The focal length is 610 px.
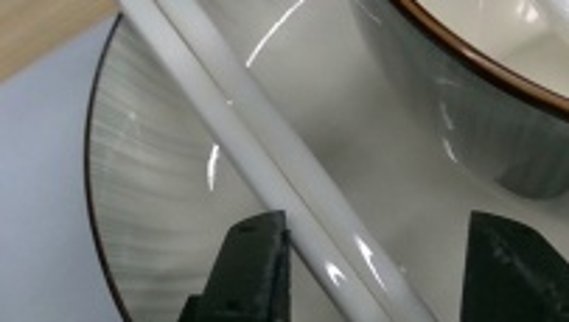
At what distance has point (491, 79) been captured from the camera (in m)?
0.073

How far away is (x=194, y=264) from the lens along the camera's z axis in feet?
0.423

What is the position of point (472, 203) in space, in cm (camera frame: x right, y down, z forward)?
(4.4, 1.0, 14.1)

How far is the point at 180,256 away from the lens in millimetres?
129

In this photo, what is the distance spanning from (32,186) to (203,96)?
0.254 ft

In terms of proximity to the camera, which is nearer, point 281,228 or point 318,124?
point 281,228

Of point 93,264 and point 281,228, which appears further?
point 93,264

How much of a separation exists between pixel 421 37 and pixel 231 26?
87 mm

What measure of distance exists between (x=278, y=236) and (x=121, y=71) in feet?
0.215

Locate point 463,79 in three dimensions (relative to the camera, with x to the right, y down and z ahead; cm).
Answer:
(2.3, -1.0, 7.7)

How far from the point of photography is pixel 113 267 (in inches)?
4.46

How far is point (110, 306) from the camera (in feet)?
0.477

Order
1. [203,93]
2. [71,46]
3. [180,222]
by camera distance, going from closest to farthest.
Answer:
1. [203,93]
2. [180,222]
3. [71,46]

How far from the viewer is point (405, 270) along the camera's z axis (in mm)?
134

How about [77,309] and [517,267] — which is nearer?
[517,267]

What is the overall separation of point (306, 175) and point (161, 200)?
1.74 inches

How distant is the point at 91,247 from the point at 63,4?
101 mm

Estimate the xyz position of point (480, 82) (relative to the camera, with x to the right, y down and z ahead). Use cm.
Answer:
(2.4, -1.0, 7.5)

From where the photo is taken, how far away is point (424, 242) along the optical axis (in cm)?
13.7

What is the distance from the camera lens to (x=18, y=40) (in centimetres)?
21.3

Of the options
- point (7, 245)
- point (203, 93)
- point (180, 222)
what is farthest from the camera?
point (7, 245)

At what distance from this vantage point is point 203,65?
11.1 cm

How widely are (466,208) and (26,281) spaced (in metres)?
0.109
